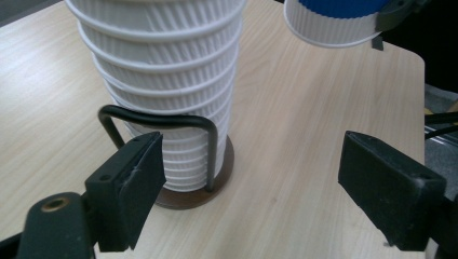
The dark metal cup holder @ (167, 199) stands 5.0in high.
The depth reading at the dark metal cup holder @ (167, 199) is 8.5in.
